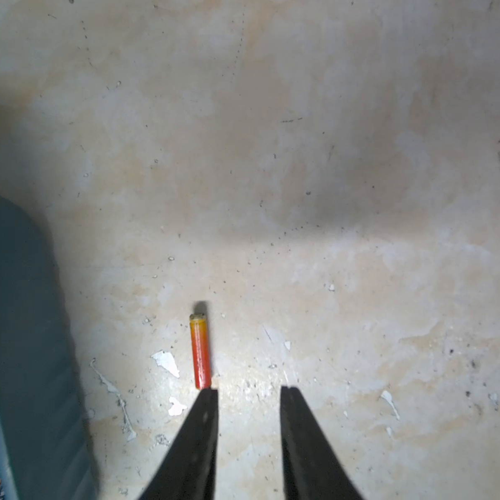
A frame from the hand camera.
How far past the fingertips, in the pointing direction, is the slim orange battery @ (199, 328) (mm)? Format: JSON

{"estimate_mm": 66}

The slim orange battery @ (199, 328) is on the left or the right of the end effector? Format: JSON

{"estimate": "left"}

